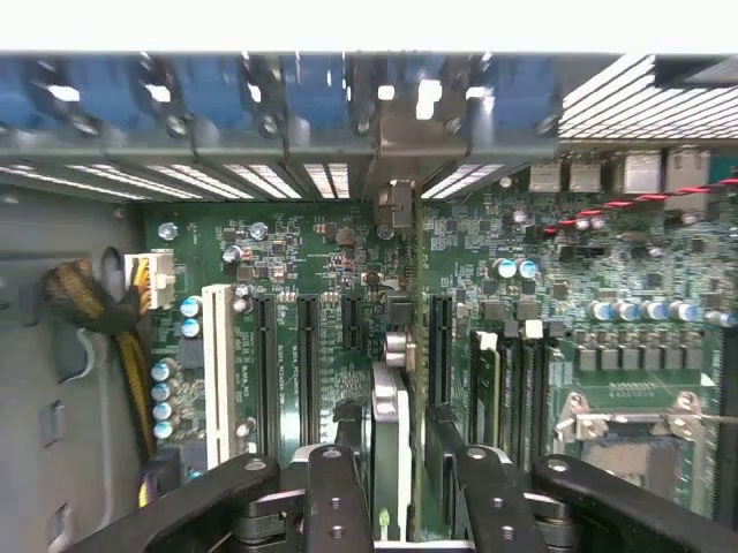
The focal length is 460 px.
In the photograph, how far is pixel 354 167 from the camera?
121mm

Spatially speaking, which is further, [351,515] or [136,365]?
[136,365]

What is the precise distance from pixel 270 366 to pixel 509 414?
0.383 feet

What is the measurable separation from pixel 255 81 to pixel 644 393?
0.736ft

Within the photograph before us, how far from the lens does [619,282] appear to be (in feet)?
0.711

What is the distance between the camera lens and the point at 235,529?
9.2 centimetres

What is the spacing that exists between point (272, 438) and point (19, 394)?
10.6cm

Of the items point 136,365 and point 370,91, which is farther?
point 136,365

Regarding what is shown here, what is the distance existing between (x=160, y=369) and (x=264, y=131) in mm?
147

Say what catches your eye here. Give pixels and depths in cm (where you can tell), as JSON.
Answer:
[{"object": "motherboard", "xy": [531, 300], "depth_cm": 21.6}, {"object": "gpu", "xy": [389, 432]}]

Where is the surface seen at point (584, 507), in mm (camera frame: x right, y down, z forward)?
(43, 45, 90)

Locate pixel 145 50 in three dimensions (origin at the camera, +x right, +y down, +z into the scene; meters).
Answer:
(-0.030, -0.031, 0.060)

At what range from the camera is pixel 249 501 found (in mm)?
93

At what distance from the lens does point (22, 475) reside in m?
0.142

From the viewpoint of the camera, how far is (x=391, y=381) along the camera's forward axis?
152mm

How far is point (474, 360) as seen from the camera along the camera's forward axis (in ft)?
0.699

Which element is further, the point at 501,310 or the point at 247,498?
the point at 501,310

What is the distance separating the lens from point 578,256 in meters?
0.204
